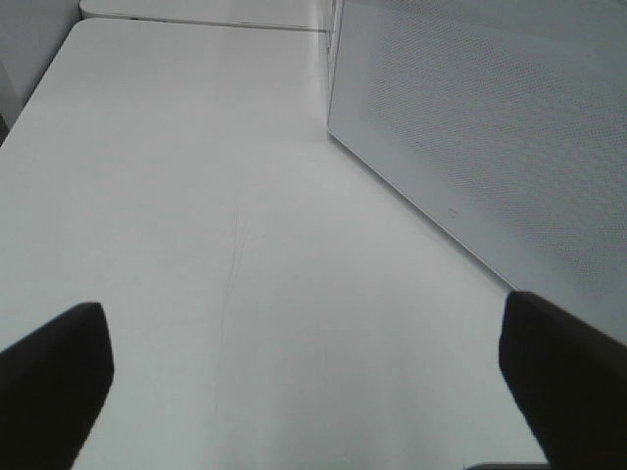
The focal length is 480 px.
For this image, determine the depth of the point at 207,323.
39.8 cm
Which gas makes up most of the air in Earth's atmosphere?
Nitrogen
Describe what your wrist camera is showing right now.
A mostly bare, pale surface with a grey, finely patterned panel at the upper right and dark gripper fingers at the lower corners.
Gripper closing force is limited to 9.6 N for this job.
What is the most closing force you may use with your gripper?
You may use up to 9.6 N of closing force.
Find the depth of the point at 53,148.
52.3 cm
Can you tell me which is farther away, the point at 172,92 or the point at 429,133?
The point at 172,92
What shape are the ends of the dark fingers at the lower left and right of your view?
Rounded
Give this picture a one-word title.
Emptiness
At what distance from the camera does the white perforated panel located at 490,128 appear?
37.3 cm
